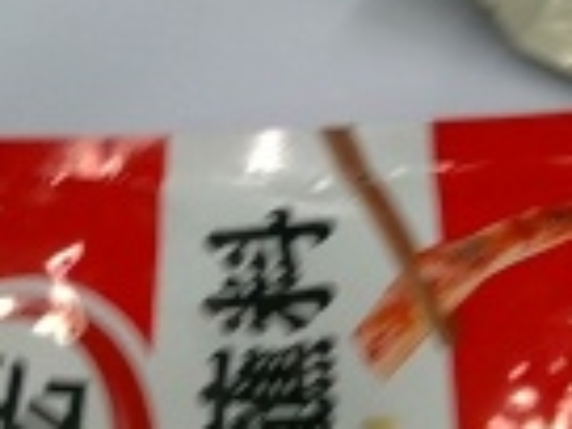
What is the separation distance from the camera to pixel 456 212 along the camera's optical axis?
7.38 inches

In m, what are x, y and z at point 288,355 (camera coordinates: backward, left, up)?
(-0.179, 0.000, -0.027)

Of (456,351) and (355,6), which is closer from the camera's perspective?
(456,351)

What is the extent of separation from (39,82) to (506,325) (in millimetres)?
126

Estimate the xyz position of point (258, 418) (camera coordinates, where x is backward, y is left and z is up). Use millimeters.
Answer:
(-175, 6, -38)

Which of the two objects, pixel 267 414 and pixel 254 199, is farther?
pixel 254 199

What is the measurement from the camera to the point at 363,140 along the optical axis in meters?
0.202

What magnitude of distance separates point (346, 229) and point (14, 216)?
2.92 inches

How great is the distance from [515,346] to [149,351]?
0.230ft

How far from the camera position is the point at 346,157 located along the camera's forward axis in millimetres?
200

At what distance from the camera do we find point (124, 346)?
0.187 meters

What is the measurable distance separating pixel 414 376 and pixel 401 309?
13 millimetres

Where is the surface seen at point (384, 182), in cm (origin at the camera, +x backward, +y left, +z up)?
(-19.4, -2.0, 0.7)

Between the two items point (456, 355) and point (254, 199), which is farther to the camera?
point (254, 199)

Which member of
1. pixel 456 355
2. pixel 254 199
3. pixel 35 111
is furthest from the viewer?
pixel 35 111

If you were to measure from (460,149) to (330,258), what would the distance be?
37mm

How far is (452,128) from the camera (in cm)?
20.1

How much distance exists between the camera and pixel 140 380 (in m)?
0.184

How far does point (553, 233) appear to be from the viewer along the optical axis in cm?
18.2

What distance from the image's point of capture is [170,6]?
0.235m

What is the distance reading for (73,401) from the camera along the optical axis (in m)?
0.182

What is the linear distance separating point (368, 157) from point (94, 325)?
0.223 feet

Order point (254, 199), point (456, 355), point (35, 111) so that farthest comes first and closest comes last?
point (35, 111) > point (254, 199) > point (456, 355)
